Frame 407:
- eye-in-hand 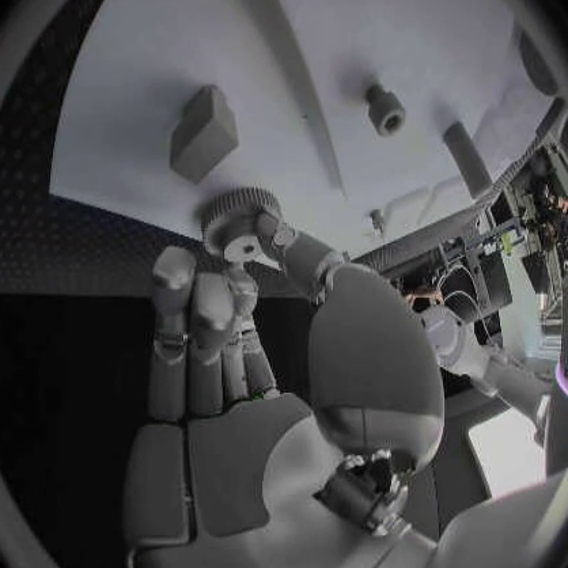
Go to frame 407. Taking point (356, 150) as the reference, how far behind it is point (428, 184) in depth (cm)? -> 6.4 centimetres.
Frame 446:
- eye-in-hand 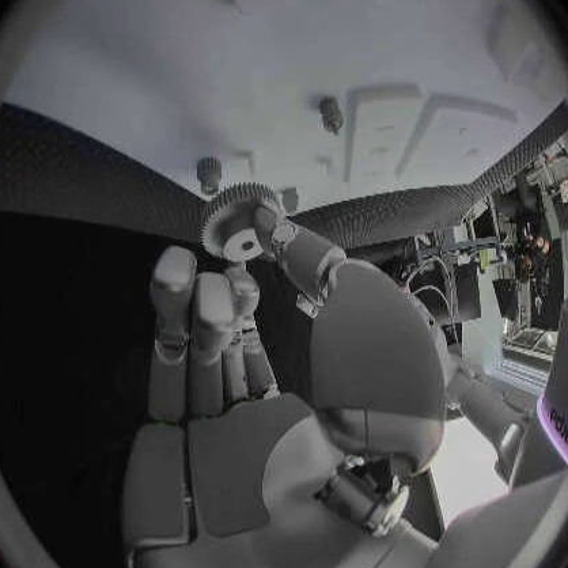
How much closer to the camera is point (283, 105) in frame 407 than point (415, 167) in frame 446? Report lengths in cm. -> 10.4 centimetres.
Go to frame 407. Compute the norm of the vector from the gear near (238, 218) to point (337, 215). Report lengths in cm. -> 10.5 centimetres.
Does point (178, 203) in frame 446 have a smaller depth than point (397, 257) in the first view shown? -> Yes.
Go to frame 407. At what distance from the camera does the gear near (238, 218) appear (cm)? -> 11.6 centimetres.
